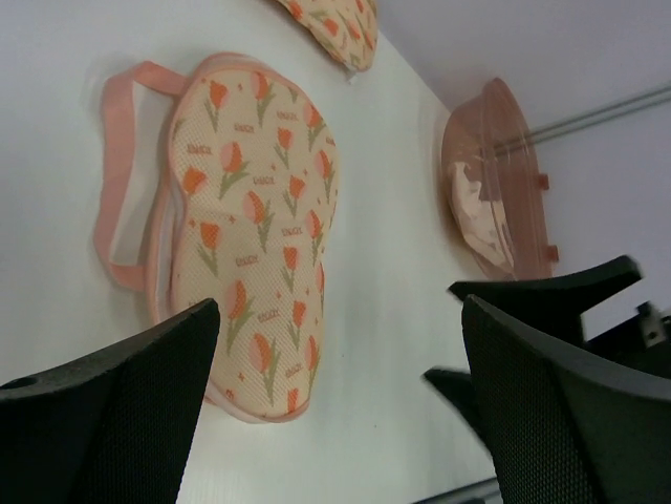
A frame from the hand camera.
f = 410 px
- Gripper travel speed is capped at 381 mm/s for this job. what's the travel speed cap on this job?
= The gripper's travel speed is capped at 381 mm/s.
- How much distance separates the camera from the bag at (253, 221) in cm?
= 34
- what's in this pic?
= A peach fabric item with a tulip print and a pink strap lies on a white surface, with dark gripper fingers in the foreground.
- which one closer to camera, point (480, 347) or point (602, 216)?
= point (480, 347)
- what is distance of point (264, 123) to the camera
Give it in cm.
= 37
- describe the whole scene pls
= A soft item printed with orange tulips lies on a white surface, its pink strap looped out to the left, and part of a similar print shows at the top edge. A translucent pinkish container with something pale inside is at the right. Black gripper parts fill the lower corners, and some dark shapes at the right are blurred.
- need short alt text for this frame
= Tulip-print fabric item on a white table, seen from a gripper camera.
